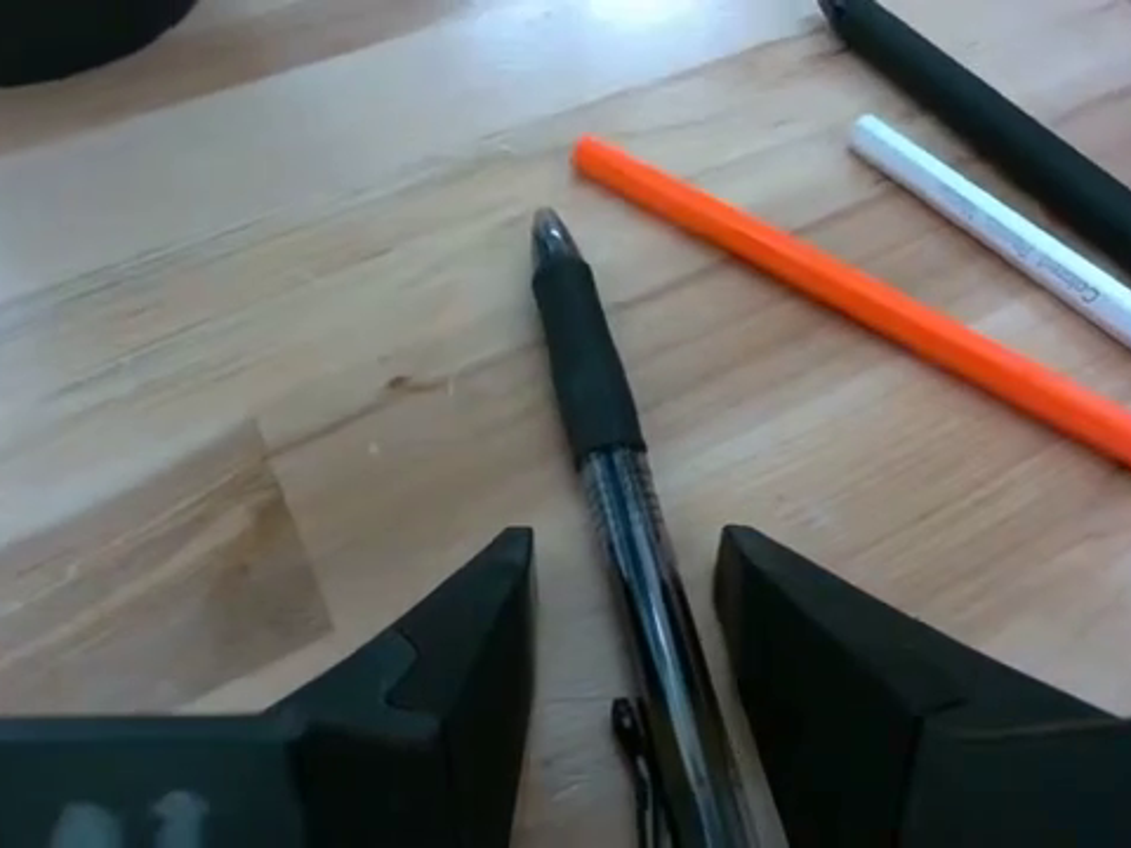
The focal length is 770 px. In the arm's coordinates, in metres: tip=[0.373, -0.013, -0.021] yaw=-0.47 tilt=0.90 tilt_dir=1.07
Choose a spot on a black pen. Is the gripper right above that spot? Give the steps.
Black pen: at (597, 422)
Going straight down, the gripper lands at: (627, 564)
Offset right in the image ≈ -0.005 m
Offset up in the image ≈ 0.018 m
Image right, in the arm's axes = (cos(yaw), sin(yaw)) = (cos(-0.47), sin(-0.47)) = (0.892, -0.453)
Image up, in the arm's axes = (-sin(yaw), cos(yaw)) = (0.453, 0.892)
Move = offset right × image right + offset up × image up = -0.005 × (0.892, -0.453) + 0.018 × (0.453, 0.892) = (0.004, 0.018) m
Goal = tip + move = (0.373, -0.013) + (0.004, 0.018) = (0.377, 0.005) m
Length of the move = √(0.004² + 0.018²) = 0.018 m
Lined up (within 0.02 m)? 0.018 < 0.02, so yes
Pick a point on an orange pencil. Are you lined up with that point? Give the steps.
Orange pencil: at (927, 342)
Going straight down, the gripper lands at: (627, 564)
Offset right in the image ≈ 0.049 m
Offset up in the image ≈ 0.035 m
Image right, in the arm's axes = (cos(yaw), sin(yaw)) = (cos(-0.47), sin(-0.47)) = (0.892, -0.453)
Image up, in the arm's axes = (-sin(yaw), cos(yaw)) = (0.453, 0.892)
Move = offset right × image right + offset up × image up = 0.049 × (0.892, -0.453) + 0.035 × (0.453, 0.892) = (0.060, 0.009) m
Goal = tip + move = (0.373, -0.013) + (0.060, 0.009) = (0.433, -0.004) m
Length of the move = √(0.060² + 0.009²) = 0.061 m
Lined up (within 0.02 m)? 0.061 ≥ 0.02, so no
